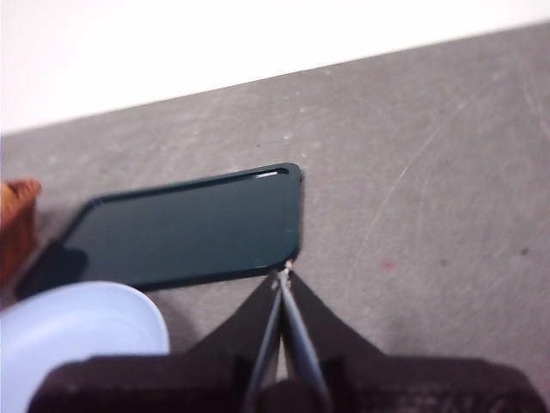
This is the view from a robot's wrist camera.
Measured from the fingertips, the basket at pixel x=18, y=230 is 370 millimetres away.
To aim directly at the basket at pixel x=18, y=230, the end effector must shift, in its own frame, down.
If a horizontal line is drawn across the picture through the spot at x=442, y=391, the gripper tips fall above it.
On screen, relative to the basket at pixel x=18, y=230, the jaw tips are lower.
